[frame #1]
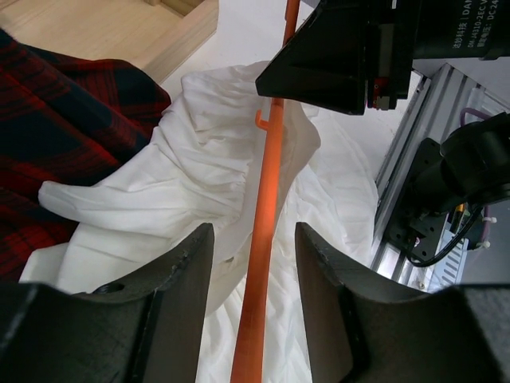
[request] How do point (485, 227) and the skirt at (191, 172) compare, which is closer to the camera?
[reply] skirt at (191, 172)
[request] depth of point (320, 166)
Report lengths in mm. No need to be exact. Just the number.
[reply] 425
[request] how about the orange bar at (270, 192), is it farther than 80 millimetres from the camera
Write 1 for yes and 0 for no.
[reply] 1
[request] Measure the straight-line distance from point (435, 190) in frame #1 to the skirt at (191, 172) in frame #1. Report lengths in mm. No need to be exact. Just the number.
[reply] 316
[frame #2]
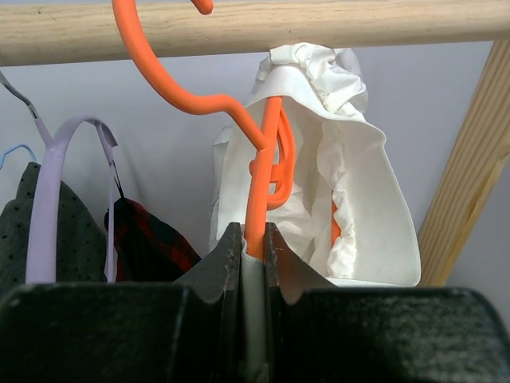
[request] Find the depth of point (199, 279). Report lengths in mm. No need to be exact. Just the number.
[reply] 82
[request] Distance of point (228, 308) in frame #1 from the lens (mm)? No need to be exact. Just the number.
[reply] 284
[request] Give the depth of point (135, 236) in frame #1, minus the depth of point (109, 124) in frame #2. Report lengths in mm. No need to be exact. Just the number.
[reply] -173
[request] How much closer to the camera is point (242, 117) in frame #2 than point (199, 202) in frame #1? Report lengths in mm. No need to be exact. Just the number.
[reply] 172
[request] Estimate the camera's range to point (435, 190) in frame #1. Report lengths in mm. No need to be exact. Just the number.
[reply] 399
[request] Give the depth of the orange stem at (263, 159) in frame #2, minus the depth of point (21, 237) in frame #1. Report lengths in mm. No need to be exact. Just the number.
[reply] -127
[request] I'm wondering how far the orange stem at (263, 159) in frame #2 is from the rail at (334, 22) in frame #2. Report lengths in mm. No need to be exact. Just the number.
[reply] 111
